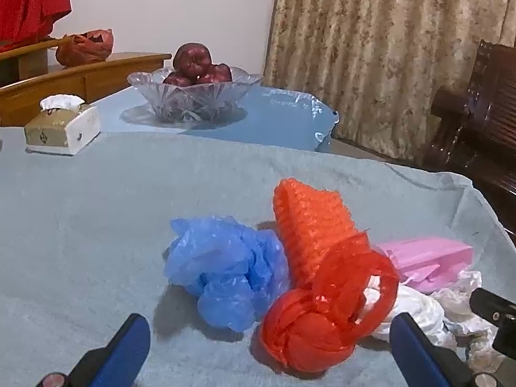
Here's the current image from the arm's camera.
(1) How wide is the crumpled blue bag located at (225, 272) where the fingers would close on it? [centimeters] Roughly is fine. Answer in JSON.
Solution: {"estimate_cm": 8}
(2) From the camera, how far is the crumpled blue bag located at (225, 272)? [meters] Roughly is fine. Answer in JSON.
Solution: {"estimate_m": 0.18}
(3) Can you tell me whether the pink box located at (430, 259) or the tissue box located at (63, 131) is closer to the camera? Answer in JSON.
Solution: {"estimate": "pink box"}
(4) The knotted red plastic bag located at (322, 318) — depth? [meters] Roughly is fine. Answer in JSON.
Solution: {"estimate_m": 0.16}
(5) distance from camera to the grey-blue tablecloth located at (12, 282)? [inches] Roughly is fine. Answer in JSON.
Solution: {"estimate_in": 8}
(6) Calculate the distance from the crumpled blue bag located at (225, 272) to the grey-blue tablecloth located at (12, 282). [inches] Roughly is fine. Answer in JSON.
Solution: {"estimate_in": 8}
